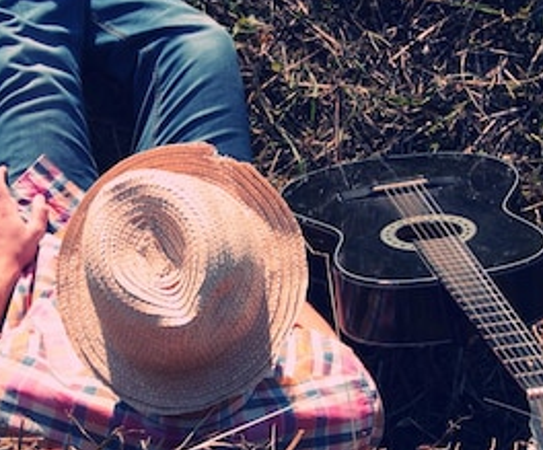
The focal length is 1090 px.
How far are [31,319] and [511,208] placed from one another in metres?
1.85

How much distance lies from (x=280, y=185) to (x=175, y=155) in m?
0.90

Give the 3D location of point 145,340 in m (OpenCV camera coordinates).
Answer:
(-0.33, 0.30, 2.95)

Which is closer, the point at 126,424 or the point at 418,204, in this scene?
the point at 126,424

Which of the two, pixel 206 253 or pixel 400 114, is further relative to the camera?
pixel 400 114

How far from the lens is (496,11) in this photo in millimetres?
4313

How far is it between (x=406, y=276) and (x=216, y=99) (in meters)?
0.98

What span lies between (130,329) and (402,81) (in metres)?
1.86

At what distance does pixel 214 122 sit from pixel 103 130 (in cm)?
56

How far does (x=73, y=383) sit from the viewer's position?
3258 mm

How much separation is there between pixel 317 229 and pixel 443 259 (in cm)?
47

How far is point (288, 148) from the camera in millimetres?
4323

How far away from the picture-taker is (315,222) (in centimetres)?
391

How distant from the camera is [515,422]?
4.16 meters

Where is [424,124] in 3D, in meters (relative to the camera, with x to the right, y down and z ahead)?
(0.61, -0.40, 4.31)

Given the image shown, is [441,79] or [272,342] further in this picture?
[441,79]

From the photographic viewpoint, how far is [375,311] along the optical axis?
145 inches

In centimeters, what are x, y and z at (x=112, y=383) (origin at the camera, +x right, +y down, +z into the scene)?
(-44, 44, 311)

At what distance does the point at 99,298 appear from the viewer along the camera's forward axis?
2.96 meters

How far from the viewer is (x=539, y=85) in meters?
4.31

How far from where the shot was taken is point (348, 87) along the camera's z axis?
433cm
